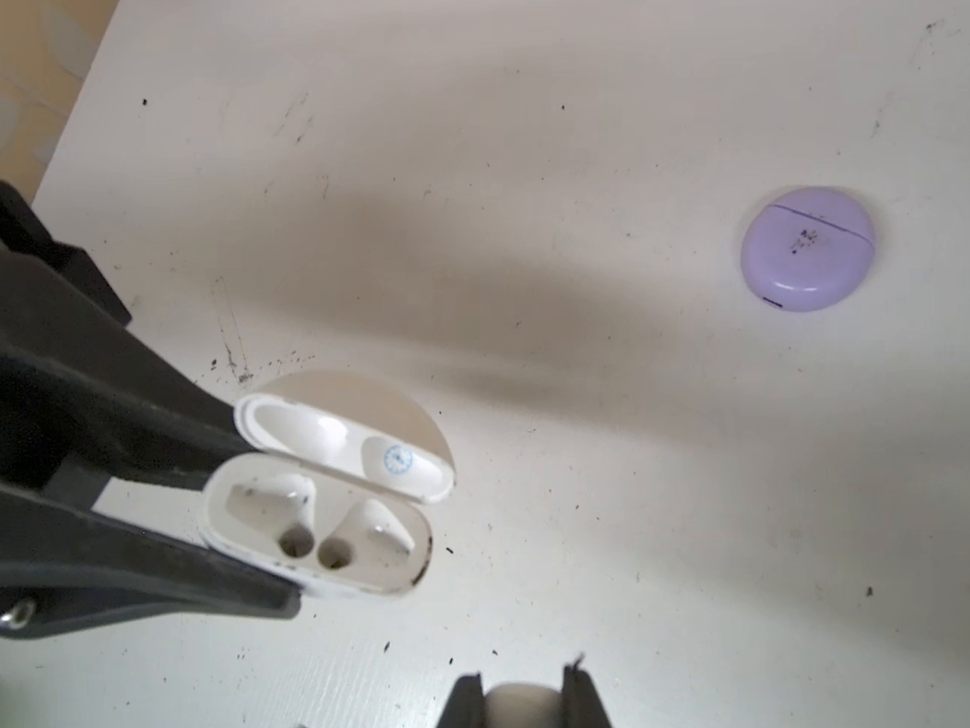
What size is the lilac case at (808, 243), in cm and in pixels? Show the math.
True size ≈ 4.9 cm
Opposite edges: (808, 188), (808, 310)
Apparent size = 310 - 188 = 122 px
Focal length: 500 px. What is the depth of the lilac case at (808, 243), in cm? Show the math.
Depth = focal length × true size / apparent size = 500 × 4.9 / 122 = 20.1 cm
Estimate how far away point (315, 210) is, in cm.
33.7
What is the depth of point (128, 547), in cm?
9.5
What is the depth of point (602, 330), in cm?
24.8
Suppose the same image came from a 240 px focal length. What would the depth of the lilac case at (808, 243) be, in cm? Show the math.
Depth = focal length × true size / apparent size = 240 × 4.9 / 122 = 9.6 cm
